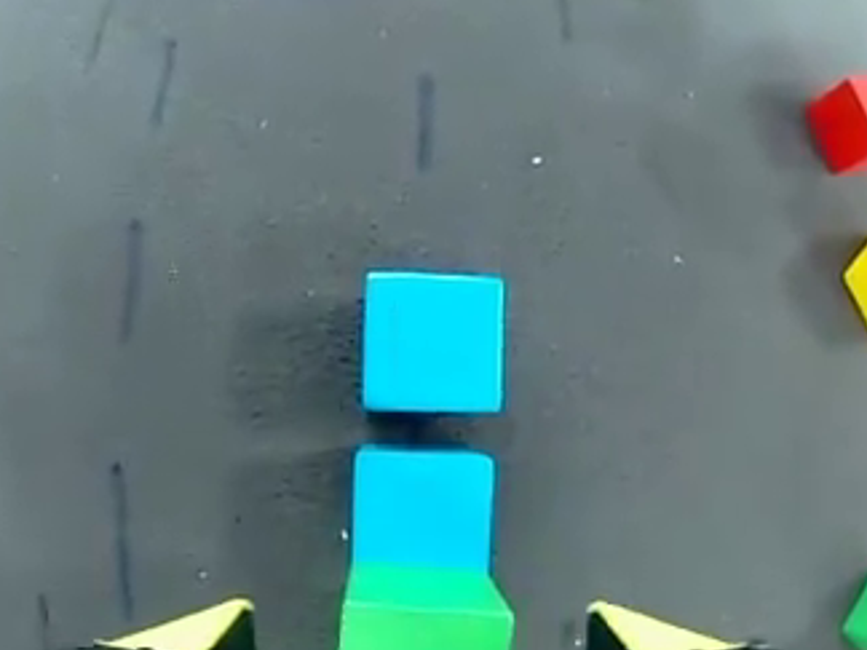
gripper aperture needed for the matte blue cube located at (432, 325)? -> Roughly 3.0 centimetres.
